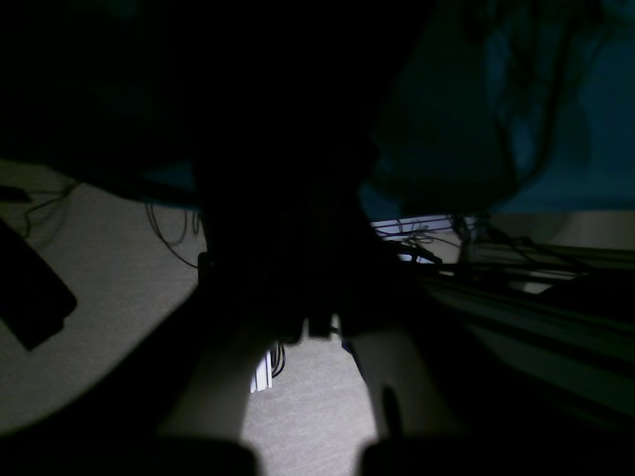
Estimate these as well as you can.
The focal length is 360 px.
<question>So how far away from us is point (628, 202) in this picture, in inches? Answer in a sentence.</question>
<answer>Its depth is about 13.0 inches.</answer>
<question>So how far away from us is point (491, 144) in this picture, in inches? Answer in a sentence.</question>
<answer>Its depth is about 9.7 inches.</answer>
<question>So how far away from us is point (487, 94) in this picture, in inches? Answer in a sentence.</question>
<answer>Its depth is about 9.5 inches.</answer>
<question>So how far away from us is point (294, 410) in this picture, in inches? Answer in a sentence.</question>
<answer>Its depth is about 34.7 inches.</answer>
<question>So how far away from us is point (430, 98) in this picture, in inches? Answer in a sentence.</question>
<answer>Its depth is about 8.7 inches.</answer>
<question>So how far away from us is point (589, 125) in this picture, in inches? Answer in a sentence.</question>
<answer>Its depth is about 11.4 inches.</answer>
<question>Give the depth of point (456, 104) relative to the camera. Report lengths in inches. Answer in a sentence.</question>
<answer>The camera is 9.1 inches from point (456, 104).</answer>
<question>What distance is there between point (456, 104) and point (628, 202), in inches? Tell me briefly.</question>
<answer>Straight line: 9.0 inches.</answer>
